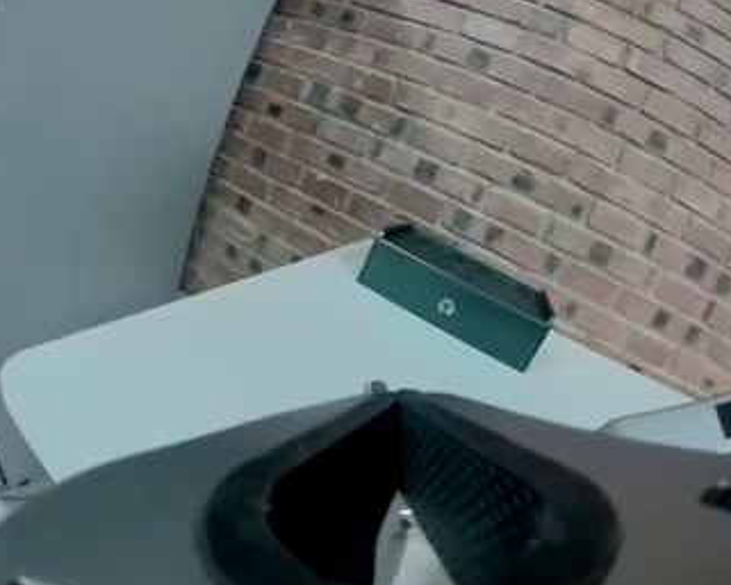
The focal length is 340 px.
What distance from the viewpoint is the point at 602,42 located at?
43.0 centimetres

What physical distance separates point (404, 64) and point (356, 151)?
0.20 m

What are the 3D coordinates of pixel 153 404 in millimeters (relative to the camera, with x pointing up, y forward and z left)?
(-69, 188, 124)

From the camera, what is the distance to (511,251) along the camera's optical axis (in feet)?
1.98

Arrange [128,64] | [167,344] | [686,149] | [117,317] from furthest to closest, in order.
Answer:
[117,317], [686,149], [128,64], [167,344]

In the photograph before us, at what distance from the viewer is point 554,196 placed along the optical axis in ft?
1.80

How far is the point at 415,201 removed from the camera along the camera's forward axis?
634mm

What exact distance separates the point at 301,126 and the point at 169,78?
28.0 cm

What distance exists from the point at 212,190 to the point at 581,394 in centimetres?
85.0

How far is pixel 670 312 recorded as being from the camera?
52.8 cm

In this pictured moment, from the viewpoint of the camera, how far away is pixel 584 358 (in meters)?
0.54

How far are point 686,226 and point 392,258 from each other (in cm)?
55.9

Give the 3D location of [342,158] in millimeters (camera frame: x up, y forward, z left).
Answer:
(269, 655, 49)

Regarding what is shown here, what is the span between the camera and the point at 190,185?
2.163 feet

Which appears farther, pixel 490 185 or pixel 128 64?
pixel 490 185

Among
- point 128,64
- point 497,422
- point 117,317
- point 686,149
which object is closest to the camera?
point 497,422

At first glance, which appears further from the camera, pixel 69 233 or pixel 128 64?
pixel 69 233

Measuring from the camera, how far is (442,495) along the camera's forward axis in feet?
0.29

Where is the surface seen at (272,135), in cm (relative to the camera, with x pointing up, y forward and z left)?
(33.9, 69.1, 21.0)

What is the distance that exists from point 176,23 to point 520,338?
26.98 inches

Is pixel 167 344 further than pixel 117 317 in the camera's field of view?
No

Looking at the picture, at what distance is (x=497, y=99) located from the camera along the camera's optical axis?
0.53 metres

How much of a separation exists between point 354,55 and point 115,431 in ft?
2.31
